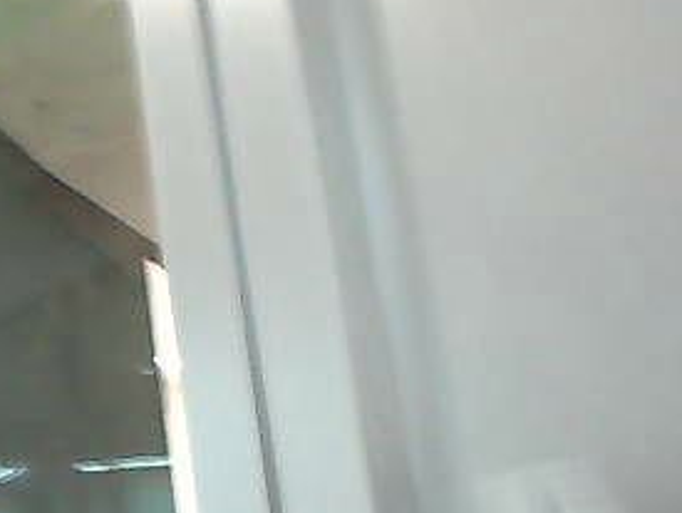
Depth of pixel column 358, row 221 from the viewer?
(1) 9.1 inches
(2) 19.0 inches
1
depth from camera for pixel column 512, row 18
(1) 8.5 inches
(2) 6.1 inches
1
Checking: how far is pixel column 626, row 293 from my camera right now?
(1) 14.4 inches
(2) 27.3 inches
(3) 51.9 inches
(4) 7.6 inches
4
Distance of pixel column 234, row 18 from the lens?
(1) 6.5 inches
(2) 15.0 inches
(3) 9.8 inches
3
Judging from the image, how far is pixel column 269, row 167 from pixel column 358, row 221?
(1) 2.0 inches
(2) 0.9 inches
2
